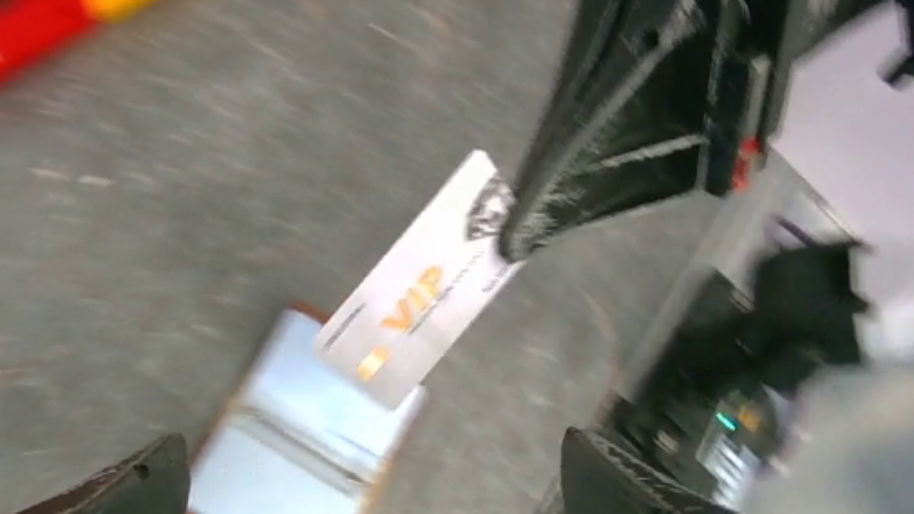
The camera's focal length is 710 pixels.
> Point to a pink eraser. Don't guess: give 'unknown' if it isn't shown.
unknown
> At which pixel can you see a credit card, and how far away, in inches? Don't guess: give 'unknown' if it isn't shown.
(417, 285), 9.3 inches
